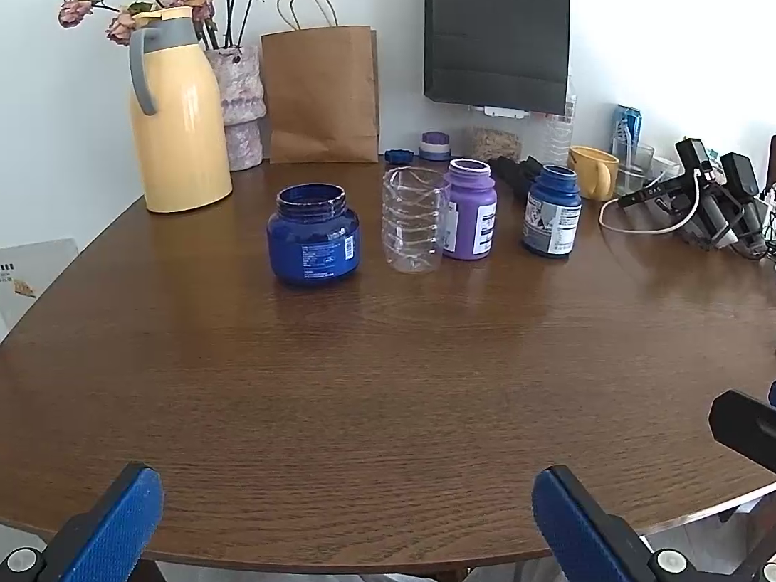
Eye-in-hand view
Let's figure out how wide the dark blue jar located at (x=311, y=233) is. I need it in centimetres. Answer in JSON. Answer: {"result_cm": 8.3}
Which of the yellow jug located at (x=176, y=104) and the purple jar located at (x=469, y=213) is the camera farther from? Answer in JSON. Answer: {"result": "yellow jug"}
